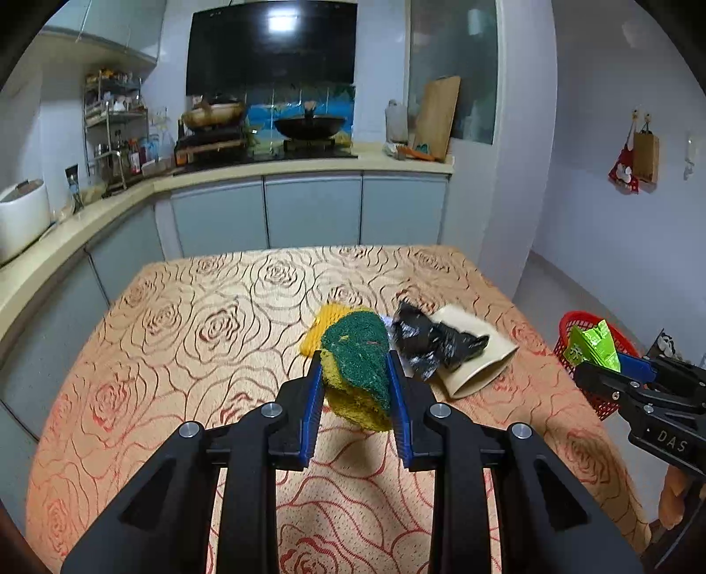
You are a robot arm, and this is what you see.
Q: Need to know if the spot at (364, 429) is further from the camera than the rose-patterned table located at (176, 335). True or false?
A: false
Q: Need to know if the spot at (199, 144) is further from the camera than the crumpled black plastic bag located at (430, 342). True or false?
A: true
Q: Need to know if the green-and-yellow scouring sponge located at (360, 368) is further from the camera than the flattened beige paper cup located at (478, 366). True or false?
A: false
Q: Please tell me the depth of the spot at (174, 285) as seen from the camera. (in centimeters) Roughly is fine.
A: roughly 38 cm
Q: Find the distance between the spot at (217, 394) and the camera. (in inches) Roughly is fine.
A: roughly 9 in
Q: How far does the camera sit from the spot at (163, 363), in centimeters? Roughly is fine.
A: roughly 25 cm
